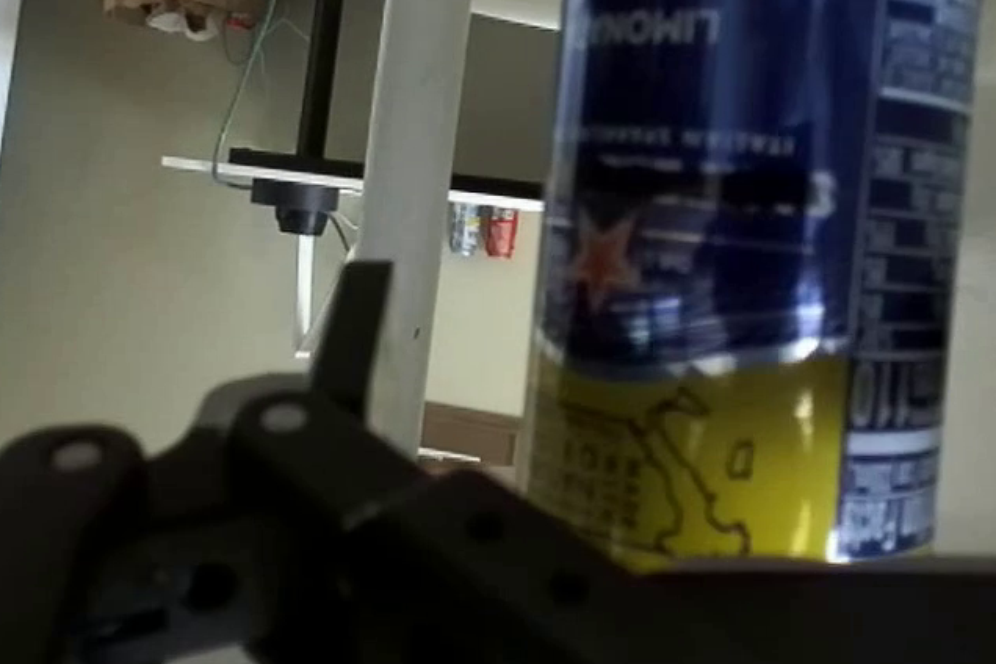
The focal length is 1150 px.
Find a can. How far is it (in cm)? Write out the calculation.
Position in the image: (750, 111)
Edges: (562, 64), (972, 102)
Apparent size = sqrt((972 - 562)**2 + (102 - 64)**2) = 412 px
Real size ~ 5.2 cm
Distance = focal length * real size / apparent size = 1150 * 5.2 / 412 = 14.5 cm
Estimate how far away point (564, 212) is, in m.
0.15
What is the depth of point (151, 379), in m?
2.64
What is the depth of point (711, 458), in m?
0.14
